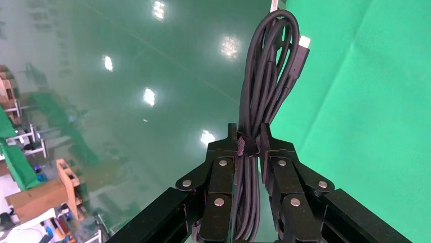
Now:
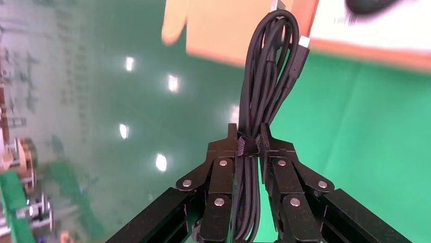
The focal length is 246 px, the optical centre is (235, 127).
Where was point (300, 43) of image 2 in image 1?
moved
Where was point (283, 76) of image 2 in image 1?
moved
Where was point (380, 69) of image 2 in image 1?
out of view
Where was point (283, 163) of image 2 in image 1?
on the gripper
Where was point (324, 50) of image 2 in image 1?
out of view
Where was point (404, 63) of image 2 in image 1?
out of view
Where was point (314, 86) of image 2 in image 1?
out of view
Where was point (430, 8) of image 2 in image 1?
out of view
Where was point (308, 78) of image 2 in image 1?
out of view
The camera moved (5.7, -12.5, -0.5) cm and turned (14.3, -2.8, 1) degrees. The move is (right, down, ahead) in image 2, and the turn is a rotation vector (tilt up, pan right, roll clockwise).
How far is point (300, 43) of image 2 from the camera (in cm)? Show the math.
In image 1: it moved, so can't triangulate
Depth ≈ 15.2 cm
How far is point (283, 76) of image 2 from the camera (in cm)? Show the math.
In image 1: it moved, so can't triangulate
Depth ≈ 15.5 cm
